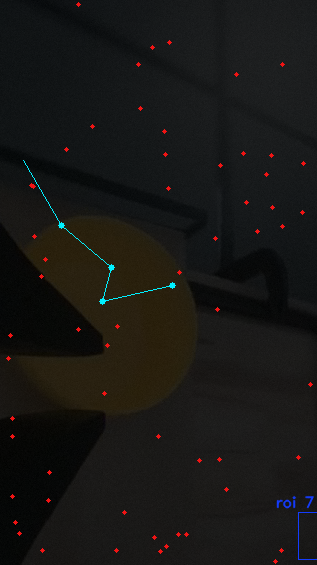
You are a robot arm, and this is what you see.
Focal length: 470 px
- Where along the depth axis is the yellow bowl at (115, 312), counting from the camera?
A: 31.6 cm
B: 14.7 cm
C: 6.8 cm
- A: 31.6 cm
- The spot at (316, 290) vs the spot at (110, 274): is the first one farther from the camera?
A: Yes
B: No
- A: Yes
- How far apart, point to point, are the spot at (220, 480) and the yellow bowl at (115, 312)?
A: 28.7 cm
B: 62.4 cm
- A: 28.7 cm
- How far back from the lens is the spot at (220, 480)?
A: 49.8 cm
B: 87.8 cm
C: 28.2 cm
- A: 49.8 cm
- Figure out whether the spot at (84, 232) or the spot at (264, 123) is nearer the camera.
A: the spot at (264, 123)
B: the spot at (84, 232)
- B: the spot at (84, 232)
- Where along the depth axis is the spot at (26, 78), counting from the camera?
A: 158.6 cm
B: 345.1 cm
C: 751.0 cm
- A: 158.6 cm
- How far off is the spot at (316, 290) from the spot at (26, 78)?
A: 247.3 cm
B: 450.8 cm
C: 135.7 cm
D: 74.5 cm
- C: 135.7 cm
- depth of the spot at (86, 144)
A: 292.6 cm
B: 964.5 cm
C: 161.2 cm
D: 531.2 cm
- C: 161.2 cm
